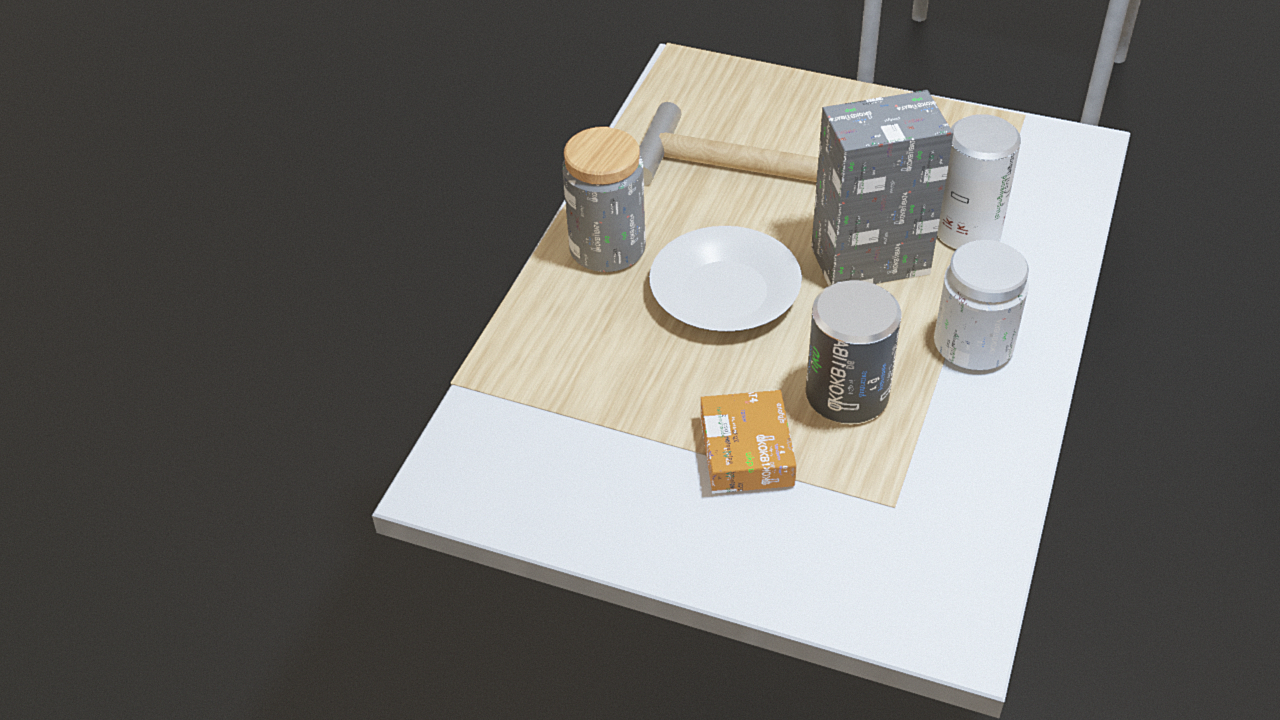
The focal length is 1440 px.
The jar @ 982,304 appears at a camera distance of 1.23 meters.
Measured from the camera, the can @ 978,180 is 1.33 meters away.
Going straight from the box @ 747,441 to the spot at 603,518 covers 0.14 meters.
